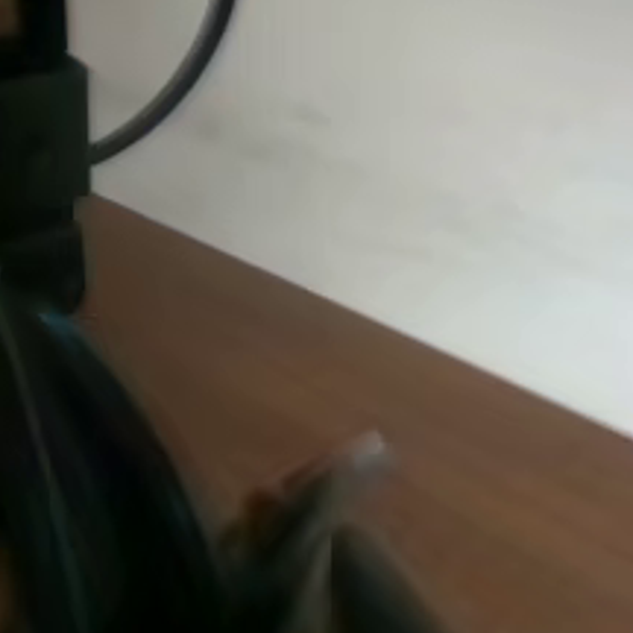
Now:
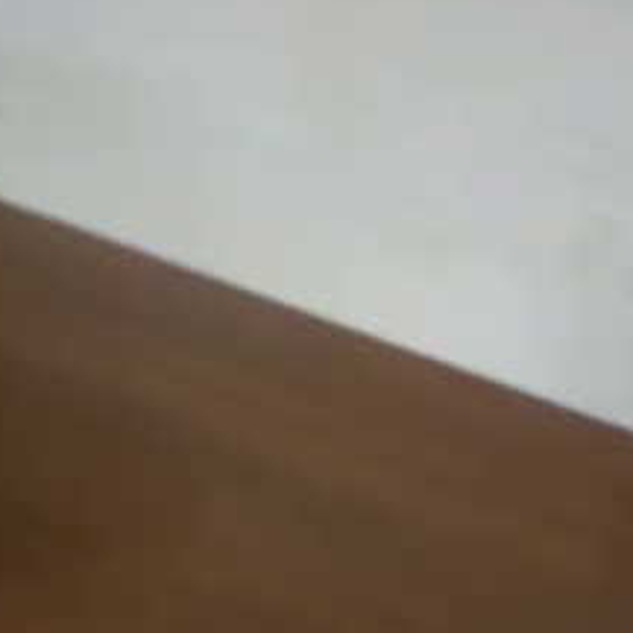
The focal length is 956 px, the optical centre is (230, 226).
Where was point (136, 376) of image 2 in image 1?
[542, 528]
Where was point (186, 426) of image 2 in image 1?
[597, 590]
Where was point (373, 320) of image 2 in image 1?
out of view
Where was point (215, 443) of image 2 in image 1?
[630, 614]
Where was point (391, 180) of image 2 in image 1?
out of view
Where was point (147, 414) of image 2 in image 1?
[555, 571]
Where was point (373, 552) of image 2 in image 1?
out of view
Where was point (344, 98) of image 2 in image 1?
out of view
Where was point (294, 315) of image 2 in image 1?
out of view
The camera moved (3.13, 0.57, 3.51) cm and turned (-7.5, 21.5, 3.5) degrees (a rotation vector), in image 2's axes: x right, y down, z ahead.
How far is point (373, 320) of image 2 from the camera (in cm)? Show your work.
Match in image 1: out of view, so can't triangulate
Depth: about 71.4 cm
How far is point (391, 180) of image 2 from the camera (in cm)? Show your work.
Match in image 1: out of view, so can't triangulate
Depth: about 65.0 cm
